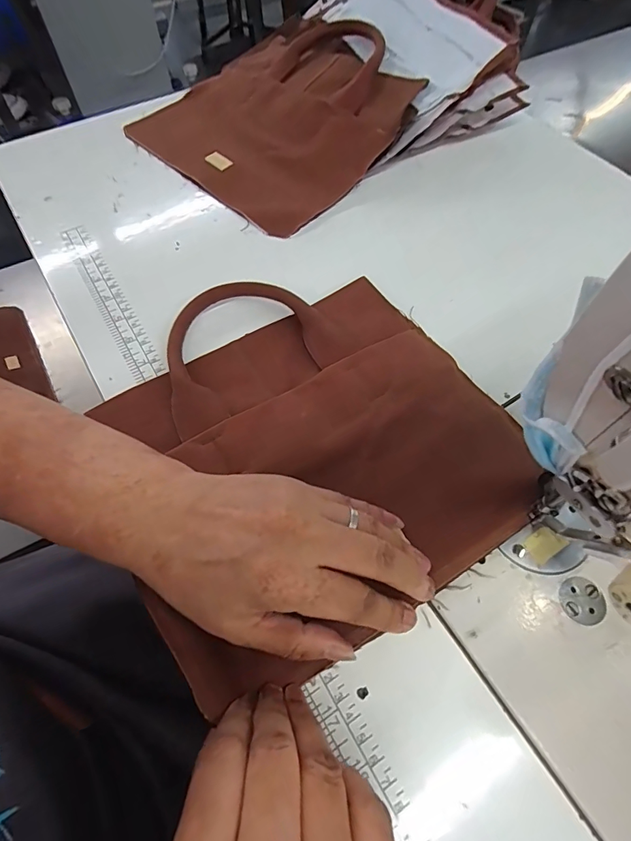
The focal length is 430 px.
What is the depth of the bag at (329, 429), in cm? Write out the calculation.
Edge pixels: (166, 646), (509, 413)
Actual span ≈ 26.9 cm
Apparent span = sqrt((509 - 166)^2 + (646 - 413)^2) = 415 px
Depth = focal length * actual span / apparent span = 430 * 26.9 / 415 = 27.9 cm
